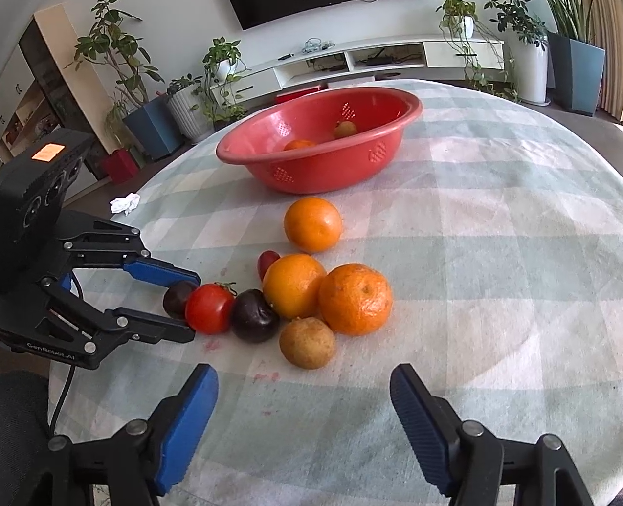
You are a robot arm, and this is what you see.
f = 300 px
Quick check: how far is the surface at column 191, row 301 from the surface at column 322, row 85? Use centimeters. Digits only.
219.6
How far does the camera sit from the surface at column 488, row 393? Use centimeters. Digits only.
10.8
Camera distance of the surface at column 450, row 448? Use centimeters. Digits only.
6.2
Guess how far the surface at column 53, row 270 is from the lens. Use centimeters. Digits only.
13.9
Is the surface at column 191, row 301 set back farther from the camera than the surface at column 238, row 75? (yes/no)
No
